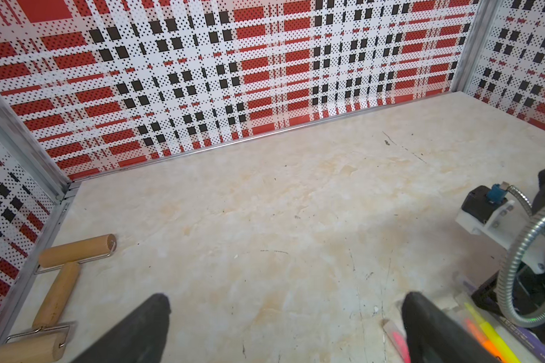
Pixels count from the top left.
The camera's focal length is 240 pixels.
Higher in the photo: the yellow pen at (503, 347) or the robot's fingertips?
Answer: The robot's fingertips.
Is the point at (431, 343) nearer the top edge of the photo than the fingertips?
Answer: No.
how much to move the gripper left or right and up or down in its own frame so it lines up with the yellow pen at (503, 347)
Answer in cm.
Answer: Right: 25.7 centimetres, down: 21.4 centimetres.
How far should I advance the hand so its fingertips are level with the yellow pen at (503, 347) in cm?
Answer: Around 10.1 centimetres.
